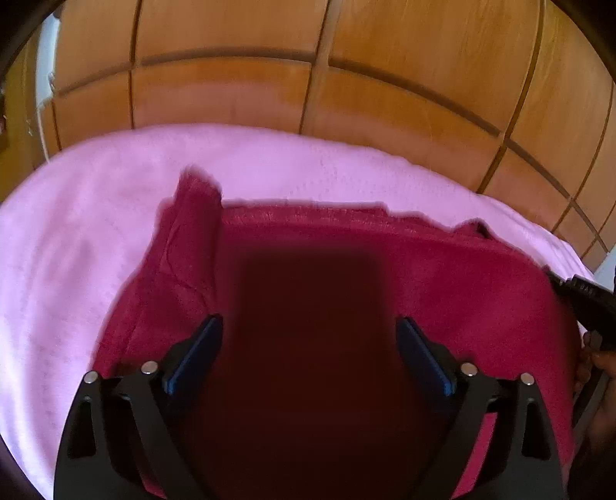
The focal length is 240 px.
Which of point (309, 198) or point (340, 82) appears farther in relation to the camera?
point (340, 82)

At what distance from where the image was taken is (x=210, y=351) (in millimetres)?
91

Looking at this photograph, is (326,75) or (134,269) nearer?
(134,269)

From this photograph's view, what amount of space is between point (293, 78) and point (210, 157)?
0.199 m

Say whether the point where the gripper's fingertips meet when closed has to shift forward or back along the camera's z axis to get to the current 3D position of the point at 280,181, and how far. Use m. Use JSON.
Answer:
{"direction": "forward", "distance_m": 0.101}

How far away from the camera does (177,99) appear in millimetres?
308

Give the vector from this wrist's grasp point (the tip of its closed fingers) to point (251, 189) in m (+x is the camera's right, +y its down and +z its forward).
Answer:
(-0.054, -0.100, 0.087)

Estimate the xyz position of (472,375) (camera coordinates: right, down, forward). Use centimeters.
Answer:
(5.8, 4.2, 6.1)

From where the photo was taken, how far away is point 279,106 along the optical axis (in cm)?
33.7

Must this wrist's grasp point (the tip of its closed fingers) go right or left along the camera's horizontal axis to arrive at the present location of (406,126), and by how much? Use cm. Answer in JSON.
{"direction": "right", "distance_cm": 17.2}

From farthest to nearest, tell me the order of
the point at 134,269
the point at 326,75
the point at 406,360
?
the point at 326,75
the point at 134,269
the point at 406,360

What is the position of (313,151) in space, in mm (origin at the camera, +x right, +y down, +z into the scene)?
(7, -137, 287)

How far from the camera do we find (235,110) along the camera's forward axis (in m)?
0.340

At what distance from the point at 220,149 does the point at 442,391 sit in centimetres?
30.8

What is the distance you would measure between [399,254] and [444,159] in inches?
13.81

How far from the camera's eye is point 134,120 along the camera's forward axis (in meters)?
0.321

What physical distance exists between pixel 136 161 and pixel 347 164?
0.263 meters

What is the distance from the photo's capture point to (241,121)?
14.01 inches

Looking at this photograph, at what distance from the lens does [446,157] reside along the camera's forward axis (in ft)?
1.221

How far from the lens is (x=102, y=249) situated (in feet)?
0.428

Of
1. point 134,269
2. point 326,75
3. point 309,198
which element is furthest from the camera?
point 326,75

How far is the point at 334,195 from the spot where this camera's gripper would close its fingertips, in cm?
14.4

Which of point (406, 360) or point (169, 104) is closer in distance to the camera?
point (406, 360)

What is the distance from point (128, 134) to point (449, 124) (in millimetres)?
544

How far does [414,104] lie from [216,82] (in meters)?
0.334

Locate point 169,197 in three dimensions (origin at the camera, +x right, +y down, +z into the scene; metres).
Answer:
(-0.127, -0.055, 0.188)

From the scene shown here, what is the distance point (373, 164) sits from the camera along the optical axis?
291 millimetres
